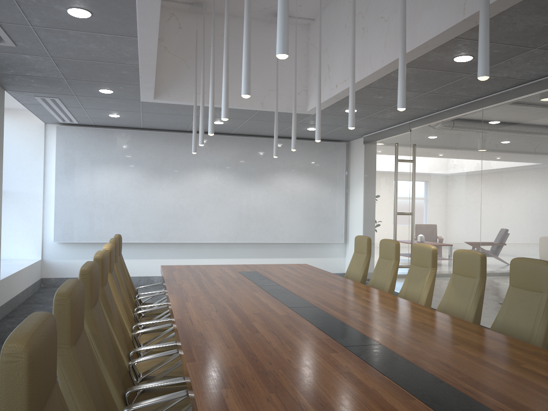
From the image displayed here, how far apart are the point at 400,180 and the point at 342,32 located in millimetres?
3570

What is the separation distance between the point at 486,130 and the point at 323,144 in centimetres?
494

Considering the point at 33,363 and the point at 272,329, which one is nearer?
the point at 33,363

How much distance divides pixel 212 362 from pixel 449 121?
6.57m

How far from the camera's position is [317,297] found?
475cm

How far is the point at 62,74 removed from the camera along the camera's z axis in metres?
6.28

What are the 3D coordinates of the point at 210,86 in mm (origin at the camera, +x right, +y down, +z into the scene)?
(-741, -1392, 5546)

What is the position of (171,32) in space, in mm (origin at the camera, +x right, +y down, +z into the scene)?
(-1663, -2810, 7703)

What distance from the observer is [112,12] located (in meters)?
4.25

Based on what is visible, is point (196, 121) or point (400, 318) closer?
point (400, 318)

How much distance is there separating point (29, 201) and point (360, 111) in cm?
708

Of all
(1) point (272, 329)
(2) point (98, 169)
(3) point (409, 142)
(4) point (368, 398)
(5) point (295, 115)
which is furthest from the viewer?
(2) point (98, 169)

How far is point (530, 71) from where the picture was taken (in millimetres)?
5743

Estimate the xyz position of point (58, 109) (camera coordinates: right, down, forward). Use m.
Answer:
(-3.92, -1.73, 8.62)

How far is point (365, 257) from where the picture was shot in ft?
22.5

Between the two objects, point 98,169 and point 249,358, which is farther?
point 98,169

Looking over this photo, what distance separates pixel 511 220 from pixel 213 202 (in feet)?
20.9

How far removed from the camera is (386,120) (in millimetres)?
9049

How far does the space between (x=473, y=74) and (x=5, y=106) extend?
348 inches

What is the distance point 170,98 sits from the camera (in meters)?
7.69

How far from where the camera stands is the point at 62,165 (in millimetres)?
10037

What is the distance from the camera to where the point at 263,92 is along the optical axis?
26.6ft

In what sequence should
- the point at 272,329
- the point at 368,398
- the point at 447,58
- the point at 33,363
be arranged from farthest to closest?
the point at 447,58 > the point at 272,329 > the point at 368,398 > the point at 33,363
